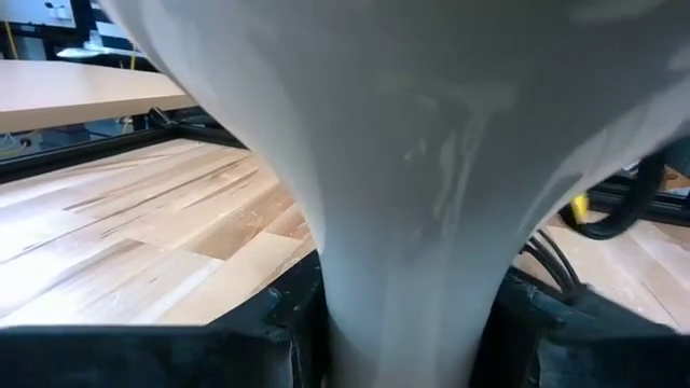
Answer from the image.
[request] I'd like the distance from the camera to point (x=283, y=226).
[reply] Point (x=283, y=226) sits about 30.5 cm away.
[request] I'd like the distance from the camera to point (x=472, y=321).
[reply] Point (x=472, y=321) sits about 6.9 cm away.
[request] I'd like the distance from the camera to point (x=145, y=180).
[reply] Point (x=145, y=180) sits about 37.2 cm away.
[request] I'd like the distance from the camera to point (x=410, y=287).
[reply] Point (x=410, y=287) sits about 6.5 cm away.
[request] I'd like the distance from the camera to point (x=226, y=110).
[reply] Point (x=226, y=110) sits about 5.8 cm away.
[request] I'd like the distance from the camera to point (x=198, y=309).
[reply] Point (x=198, y=309) sits about 20.5 cm away.
